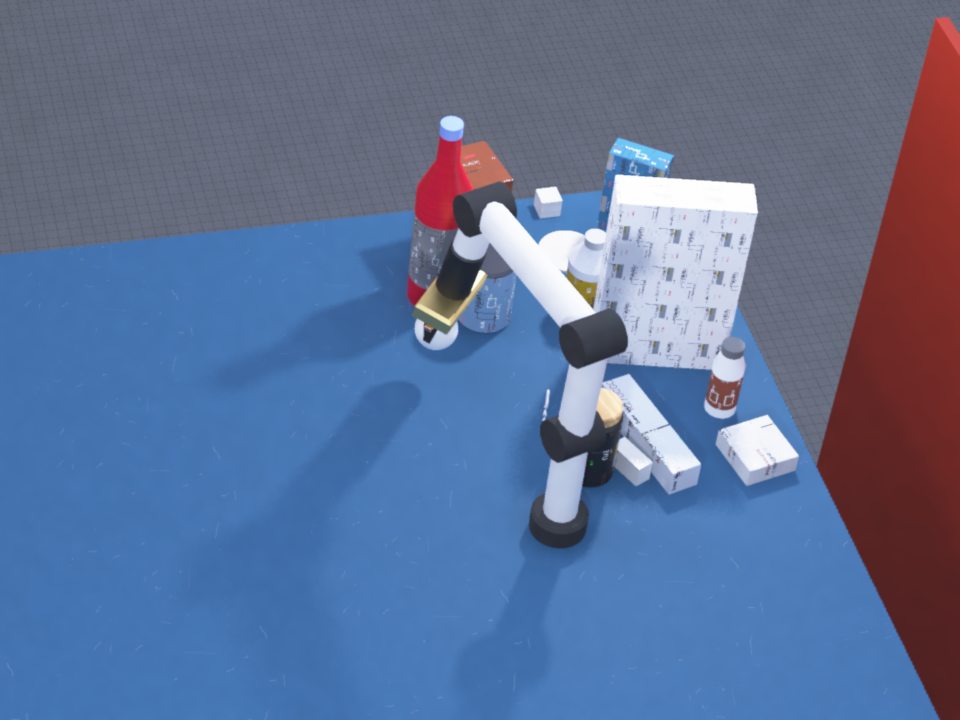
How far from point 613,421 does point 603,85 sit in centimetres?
223.9

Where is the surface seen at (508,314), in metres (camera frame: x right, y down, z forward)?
(0.039, -0.062, 3.411)

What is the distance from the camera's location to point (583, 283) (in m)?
3.393

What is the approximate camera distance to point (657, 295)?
3.309 m

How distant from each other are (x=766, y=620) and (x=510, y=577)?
31.9 centimetres

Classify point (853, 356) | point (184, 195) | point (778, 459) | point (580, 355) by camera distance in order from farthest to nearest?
1. point (184, 195)
2. point (853, 356)
3. point (778, 459)
4. point (580, 355)

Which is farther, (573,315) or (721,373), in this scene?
(721,373)

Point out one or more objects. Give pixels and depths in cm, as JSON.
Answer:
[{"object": "bottle", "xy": [436, 210], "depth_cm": 331.0}]

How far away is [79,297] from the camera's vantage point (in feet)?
11.137

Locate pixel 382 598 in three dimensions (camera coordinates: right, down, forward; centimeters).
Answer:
(-11.9, 29.1, 306.2)

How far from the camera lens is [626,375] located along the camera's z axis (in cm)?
332.5

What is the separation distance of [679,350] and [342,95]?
6.429 ft

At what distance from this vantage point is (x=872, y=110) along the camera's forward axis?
530.8cm

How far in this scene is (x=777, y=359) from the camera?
472.9cm

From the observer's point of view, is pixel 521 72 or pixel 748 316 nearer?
pixel 748 316

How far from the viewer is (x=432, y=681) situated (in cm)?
297.6

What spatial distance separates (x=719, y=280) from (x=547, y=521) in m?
0.414

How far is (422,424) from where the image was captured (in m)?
3.281
